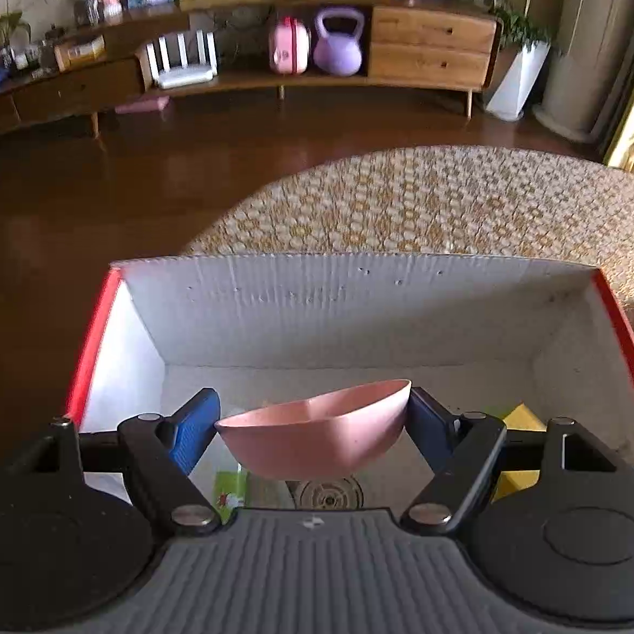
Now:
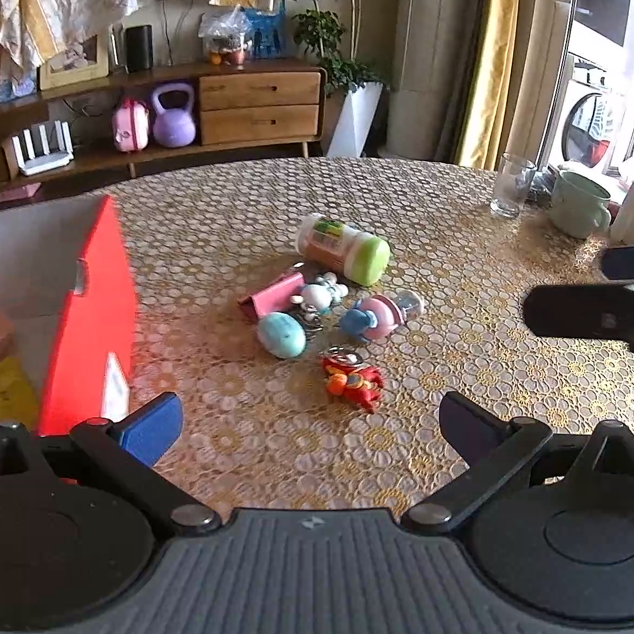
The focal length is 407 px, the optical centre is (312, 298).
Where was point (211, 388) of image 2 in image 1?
hidden
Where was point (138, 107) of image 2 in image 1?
[299, 28]
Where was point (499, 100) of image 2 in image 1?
out of view
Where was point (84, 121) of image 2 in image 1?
[227, 34]
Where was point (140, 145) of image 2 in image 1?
[300, 68]
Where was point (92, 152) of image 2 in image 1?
[239, 70]
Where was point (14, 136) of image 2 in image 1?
[148, 44]
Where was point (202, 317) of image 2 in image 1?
hidden
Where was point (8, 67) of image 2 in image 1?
out of view
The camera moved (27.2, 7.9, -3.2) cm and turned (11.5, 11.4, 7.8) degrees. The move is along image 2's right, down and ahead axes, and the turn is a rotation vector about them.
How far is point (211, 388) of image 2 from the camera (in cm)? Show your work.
Same point in image 1: hidden, so can't triangulate
Estimated depth ~ 26.9 cm
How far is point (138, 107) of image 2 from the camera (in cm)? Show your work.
Same point in image 1: (299, 28)
Lens distortion: too large to triangulate
Estimated depth ~ 136.2 cm
